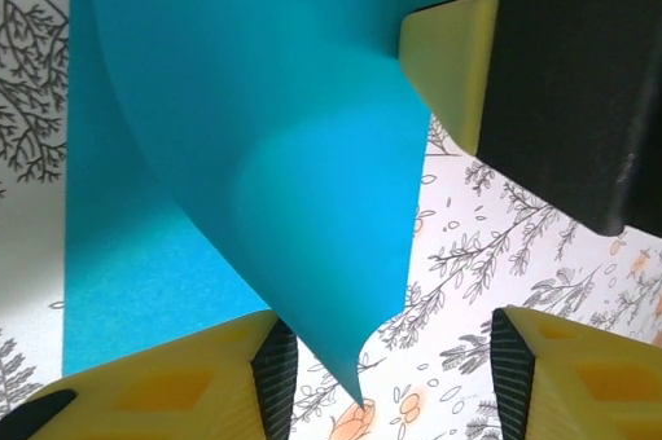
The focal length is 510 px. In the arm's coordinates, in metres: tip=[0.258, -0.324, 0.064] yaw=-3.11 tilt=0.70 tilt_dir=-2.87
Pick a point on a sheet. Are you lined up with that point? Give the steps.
Sheet: pixel (263, 55)
Where the gripper would land, going straight down: (272, 238)
Gap right in the image: about 0.001 m
Gap up in the image: about 0.047 m
Image right, in the arm's axes = (cos(yaw), sin(yaw)) = (cos(-3.11), sin(-3.11)) = (-1.000, -0.032)
Image up, in the arm's axes = (-sin(yaw), cos(yaw)) = (0.032, -1.000)
Move = gap right * image right + gap up * image up = 0.001 * (-1.000, -0.032) + 0.047 * (0.032, -1.000) = (0.001, -0.047) m
Goal = tip + move = (0.258, -0.324) + (0.001, -0.047) = (0.259, -0.371) m
Distance to move = sqrt(0.001^2 + (-0.047)^2) = 0.047 m
Lined up (within 0.02 m)? 0.047 >= 0.02, so no
